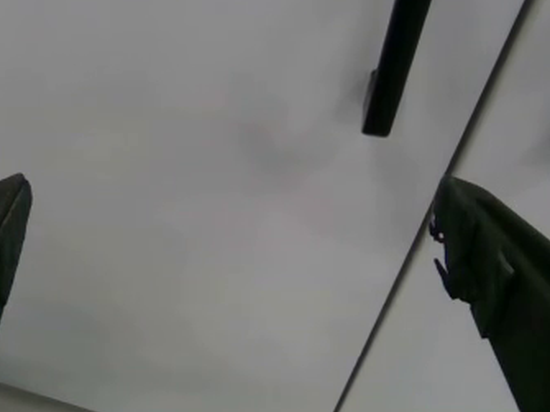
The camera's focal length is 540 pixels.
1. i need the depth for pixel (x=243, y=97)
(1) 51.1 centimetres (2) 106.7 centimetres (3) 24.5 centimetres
3
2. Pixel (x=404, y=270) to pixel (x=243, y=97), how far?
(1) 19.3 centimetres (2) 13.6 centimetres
2
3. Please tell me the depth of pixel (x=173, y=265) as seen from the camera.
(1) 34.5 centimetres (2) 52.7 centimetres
1
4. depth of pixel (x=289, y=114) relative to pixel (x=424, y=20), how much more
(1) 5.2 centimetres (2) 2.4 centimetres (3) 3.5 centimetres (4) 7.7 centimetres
1
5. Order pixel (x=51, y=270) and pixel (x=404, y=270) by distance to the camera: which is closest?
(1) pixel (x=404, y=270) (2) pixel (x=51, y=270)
1
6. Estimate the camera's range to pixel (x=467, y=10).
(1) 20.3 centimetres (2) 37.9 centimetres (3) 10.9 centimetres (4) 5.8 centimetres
1
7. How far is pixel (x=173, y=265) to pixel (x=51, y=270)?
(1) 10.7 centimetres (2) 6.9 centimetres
1
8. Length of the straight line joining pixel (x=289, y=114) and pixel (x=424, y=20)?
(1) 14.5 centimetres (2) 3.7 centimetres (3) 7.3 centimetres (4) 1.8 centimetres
3
